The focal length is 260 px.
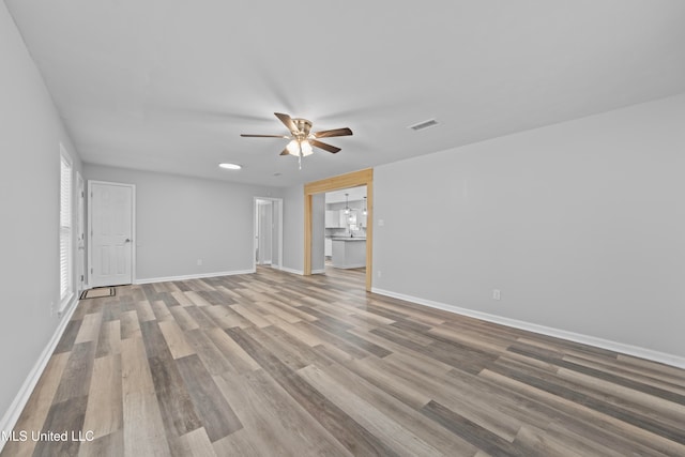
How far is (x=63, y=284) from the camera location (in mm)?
3490

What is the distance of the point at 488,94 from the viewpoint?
243cm

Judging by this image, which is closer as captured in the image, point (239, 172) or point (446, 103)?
point (446, 103)

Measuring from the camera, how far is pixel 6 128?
1.56 meters

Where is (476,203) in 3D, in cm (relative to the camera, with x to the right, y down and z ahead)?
(191, -35, 374)

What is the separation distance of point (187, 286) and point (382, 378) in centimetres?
485

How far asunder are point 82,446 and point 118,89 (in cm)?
270

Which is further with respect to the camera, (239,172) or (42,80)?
(239,172)

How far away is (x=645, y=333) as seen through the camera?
256 centimetres

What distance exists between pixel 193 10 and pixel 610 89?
132 inches

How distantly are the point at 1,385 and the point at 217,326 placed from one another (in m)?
1.81

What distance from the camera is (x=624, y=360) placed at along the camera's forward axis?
8.26ft

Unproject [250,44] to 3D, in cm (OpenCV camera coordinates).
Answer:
(-63, -126, 180)

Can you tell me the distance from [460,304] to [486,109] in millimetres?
2634

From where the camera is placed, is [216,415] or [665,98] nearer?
[216,415]

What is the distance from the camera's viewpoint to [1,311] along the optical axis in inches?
59.3

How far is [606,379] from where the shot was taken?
2.19 m

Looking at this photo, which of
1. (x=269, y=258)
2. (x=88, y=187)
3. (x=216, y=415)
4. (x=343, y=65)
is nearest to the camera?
(x=216, y=415)

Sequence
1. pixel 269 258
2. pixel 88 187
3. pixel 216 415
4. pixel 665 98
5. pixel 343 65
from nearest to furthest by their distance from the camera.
pixel 216 415, pixel 343 65, pixel 665 98, pixel 88 187, pixel 269 258

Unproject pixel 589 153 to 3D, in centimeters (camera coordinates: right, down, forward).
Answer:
(269, -82, 287)

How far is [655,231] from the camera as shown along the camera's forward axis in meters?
2.53

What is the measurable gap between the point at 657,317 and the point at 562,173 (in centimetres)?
164

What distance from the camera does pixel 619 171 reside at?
2.71m
